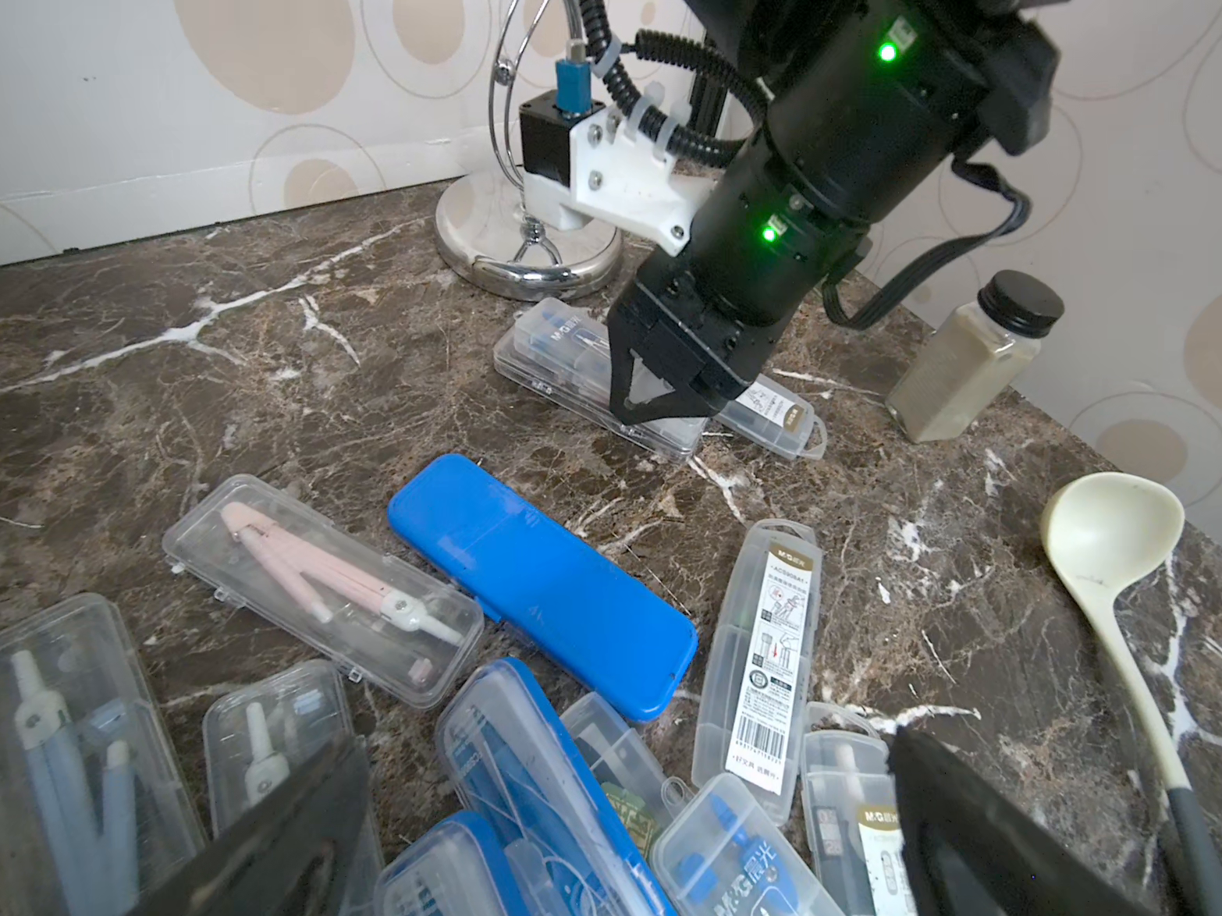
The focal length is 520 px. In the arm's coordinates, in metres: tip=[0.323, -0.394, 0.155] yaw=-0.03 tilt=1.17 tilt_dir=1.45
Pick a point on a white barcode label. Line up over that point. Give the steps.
White barcode label: pixel (771, 668)
Spot straight below the gripper: (566, 834)
Gap right in the image: about 0.091 m
Gap up in the image: about 0.064 m
Image right, in the arm's axes = (cos(yaw), sin(yaw)) = (cos(-0.03), sin(-0.03)) = (1.000, -0.030)
Image up, in the arm's axes = (-sin(yaw), cos(yaw)) = (0.030, 1.000)
Move = gap right * image right + gap up * image up = 0.091 * (1.000, -0.030) + 0.064 * (0.030, 1.000) = (0.093, 0.061) m
Goal = tip + move = (0.323, -0.394) + (0.093, 0.061) = (0.416, -0.333) m
Length of the move = sqrt(0.093^2 + 0.061^2) = 0.111 m
Lined up before the move (within 0.02 m)? 0.111 >= 0.02, so no
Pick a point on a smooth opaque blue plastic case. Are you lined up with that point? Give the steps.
Smooth opaque blue plastic case: pixel (542, 583)
Spot straight below the gripper: (566, 834)
Gap right in the image: about -0.015 m
Gap up in the image: about 0.095 m
Image right, in the arm's axes = (cos(yaw), sin(yaw)) = (cos(-0.03), sin(-0.03)) = (1.000, -0.030)
Image up, in the arm's axes = (-sin(yaw), cos(yaw)) = (0.030, 1.000)
Move = gap right * image right + gap up * image up = -0.015 * (1.000, -0.030) + 0.095 * (0.030, 1.000) = (-0.012, 0.095) m
Goal = tip + move = (0.323, -0.394) + (-0.012, 0.095) = (0.311, -0.299) m
Length of the move = sqrt((-0.012)^2 + 0.095^2) = 0.096 m
Lined up (within 0.02 m)? 0.096 >= 0.02, so no
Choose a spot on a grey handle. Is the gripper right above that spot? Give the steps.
Grey handle: pixel (1203, 889)
Spot straight below the gripper: (566, 834)
Gap right in the image: about 0.281 m
Gap up in the image: about -0.010 m
Image right, in the arm's axes = (cos(yaw), sin(yaw)) = (cos(-0.03), sin(-0.03)) = (1.000, -0.030)
Image up, in the arm's axes = (-sin(yaw), cos(yaw)) = (0.030, 1.000)
Move = gap right * image right + gap up * image up = 0.281 * (1.000, -0.030) + (-0.010) * (0.030, 1.000) = (0.281, -0.018) m
Goal = tip + move = (0.323, -0.394) + (0.281, -0.018) = (0.604, -0.412) m
Length of the move = sqrt(0.281^2 + (-0.018)^2) = 0.282 m
Lined up (within 0.02 m)? 0.282 >= 0.02, so no
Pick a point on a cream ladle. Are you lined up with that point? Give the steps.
Cream ladle: pixel (1114, 518)
Spot straight below the gripper: (566, 834)
Gap right in the image: about 0.318 m
Gap up in the image: about 0.156 m
Image right, in the arm's axes = (cos(yaw), sin(yaw)) = (cos(-0.03), sin(-0.03)) = (1.000, -0.030)
Image up, in the arm's axes = (-sin(yaw), cos(yaw)) = (0.030, 1.000)
Move = gap right * image right + gap up * image up = 0.318 * (1.000, -0.030) + 0.156 * (0.030, 1.000) = (0.323, 0.146) m
Goal = tip + move = (0.323, -0.394) + (0.323, 0.146) = (0.646, -0.248) m
Length of the move = sqrt(0.323^2 + 0.146^2) = 0.354 m
Lined up (within 0.02 m)? 0.354 >= 0.02, so no
